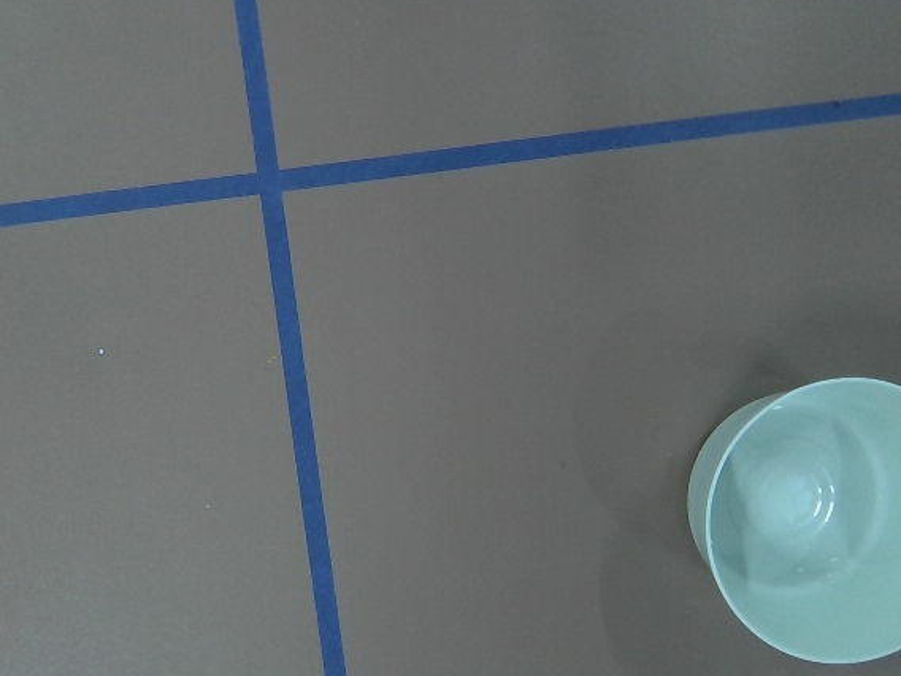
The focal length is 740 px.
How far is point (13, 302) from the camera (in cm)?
33.6
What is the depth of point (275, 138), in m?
0.336
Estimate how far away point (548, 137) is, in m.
0.339
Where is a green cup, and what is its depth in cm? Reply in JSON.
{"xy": [797, 476], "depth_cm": 34.3}
